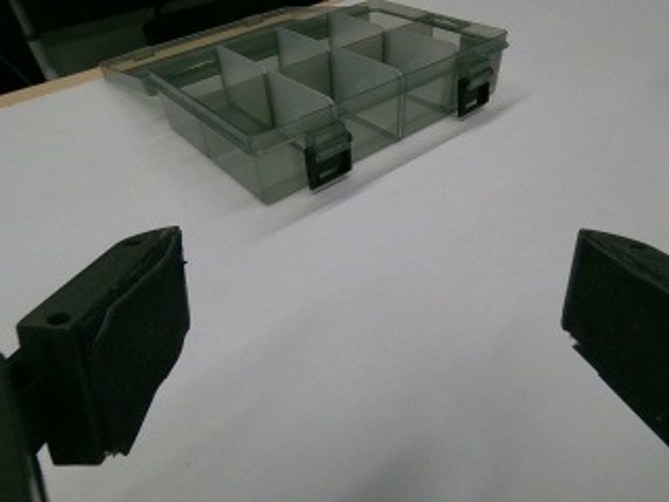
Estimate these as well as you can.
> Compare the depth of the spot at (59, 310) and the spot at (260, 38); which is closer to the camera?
the spot at (59, 310)
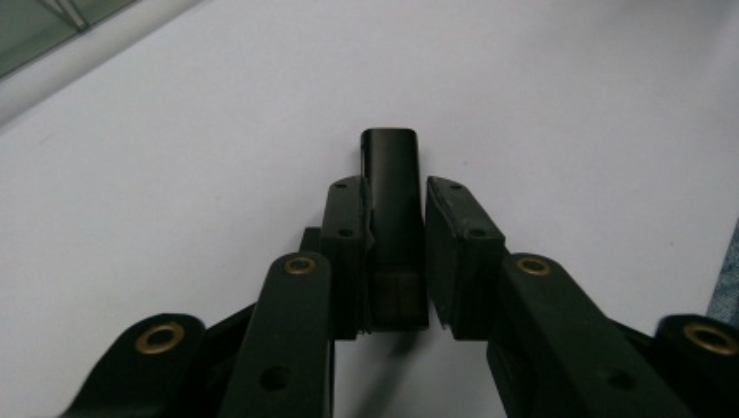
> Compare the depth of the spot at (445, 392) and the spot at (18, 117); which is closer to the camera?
the spot at (445, 392)
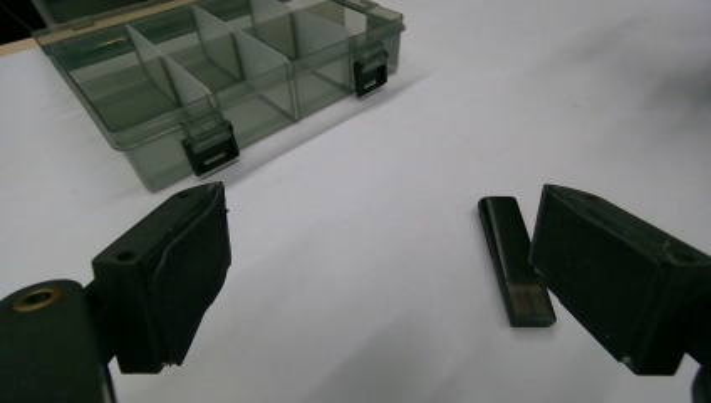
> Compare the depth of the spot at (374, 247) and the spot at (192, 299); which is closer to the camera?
the spot at (192, 299)
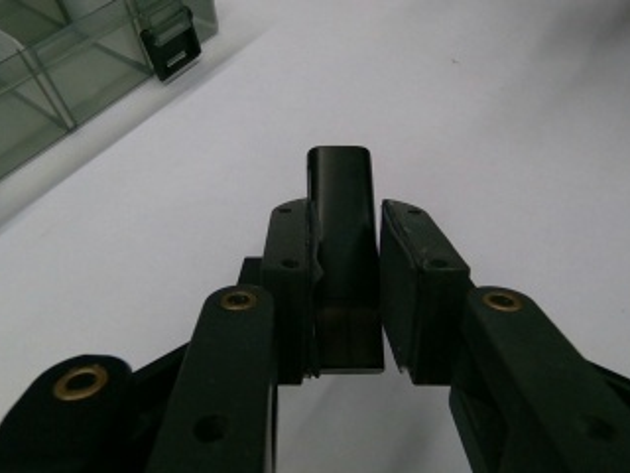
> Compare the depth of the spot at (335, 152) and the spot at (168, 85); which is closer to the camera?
the spot at (335, 152)
